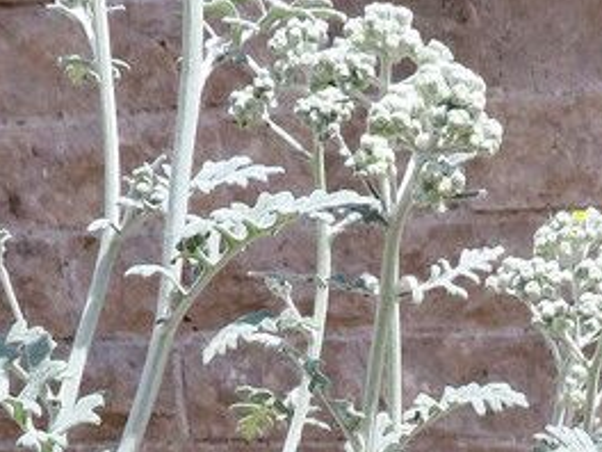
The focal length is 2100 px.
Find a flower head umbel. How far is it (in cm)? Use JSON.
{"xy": [361, 85], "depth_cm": 73.6}
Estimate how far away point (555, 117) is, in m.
1.101
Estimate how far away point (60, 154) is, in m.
1.147
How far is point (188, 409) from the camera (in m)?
1.162
